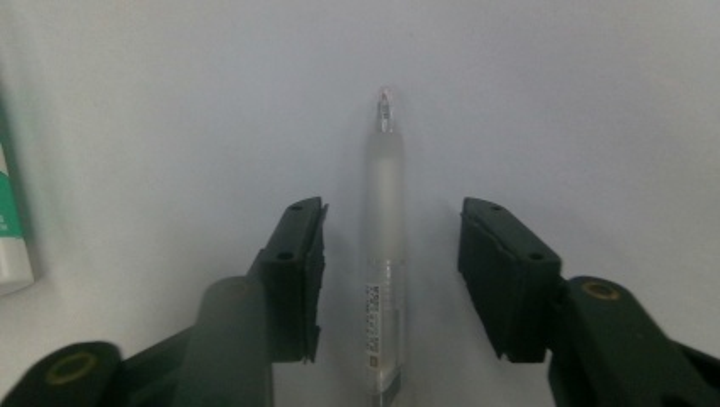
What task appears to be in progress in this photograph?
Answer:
The gripper appears to be positioned to grasp a pen lying on a pale surface.
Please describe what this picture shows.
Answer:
The picture shows a translucent pen on a plain pale surface between two dark gripper fingers, with part of a white and green object visible at the left edge.
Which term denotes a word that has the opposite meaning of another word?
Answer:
An antonym
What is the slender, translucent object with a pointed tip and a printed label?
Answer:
It is a pen.
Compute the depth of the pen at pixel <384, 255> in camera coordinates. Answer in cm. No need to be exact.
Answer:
about 11 centimetres
